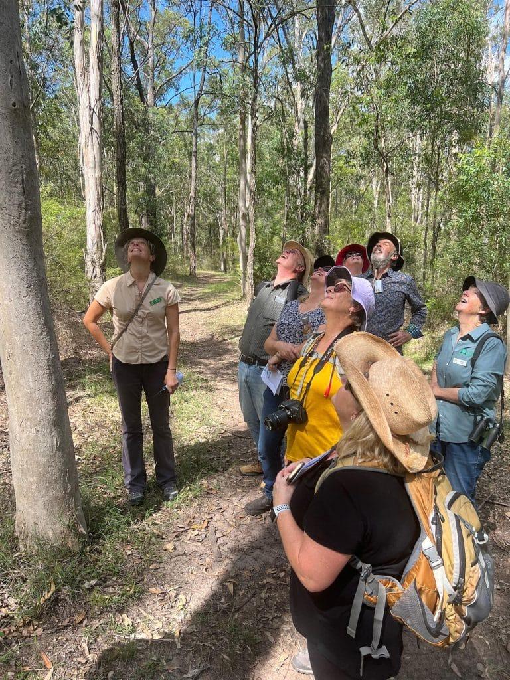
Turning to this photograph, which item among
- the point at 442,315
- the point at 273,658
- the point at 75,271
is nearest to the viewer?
the point at 273,658

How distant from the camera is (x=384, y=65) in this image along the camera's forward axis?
12.0 metres

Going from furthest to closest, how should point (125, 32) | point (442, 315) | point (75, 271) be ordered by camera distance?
point (125, 32)
point (442, 315)
point (75, 271)

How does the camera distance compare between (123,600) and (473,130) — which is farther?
(473,130)

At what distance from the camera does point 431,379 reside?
3008mm

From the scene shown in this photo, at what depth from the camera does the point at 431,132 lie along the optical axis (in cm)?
1233

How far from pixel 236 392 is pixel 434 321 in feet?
20.9

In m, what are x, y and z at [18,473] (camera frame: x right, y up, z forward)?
(-1.42, -0.81, 2.49)

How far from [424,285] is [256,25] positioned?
28.6ft

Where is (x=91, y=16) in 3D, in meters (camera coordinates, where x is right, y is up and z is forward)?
(-3.05, 6.06, 7.74)

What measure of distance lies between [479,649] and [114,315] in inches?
126

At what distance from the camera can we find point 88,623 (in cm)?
233

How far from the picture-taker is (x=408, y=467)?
1.18 meters

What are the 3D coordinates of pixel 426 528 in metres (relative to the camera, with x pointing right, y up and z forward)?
(0.49, -0.53, 1.17)

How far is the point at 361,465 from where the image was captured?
1225 mm

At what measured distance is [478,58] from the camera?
11500 millimetres

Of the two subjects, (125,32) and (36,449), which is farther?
(125,32)

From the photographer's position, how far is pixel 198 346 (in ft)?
31.7

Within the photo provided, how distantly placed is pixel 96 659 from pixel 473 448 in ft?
8.24

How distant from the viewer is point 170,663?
2.18 metres

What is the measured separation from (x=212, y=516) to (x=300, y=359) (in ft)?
6.06

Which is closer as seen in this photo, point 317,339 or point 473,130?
point 317,339

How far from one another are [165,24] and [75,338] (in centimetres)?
2413
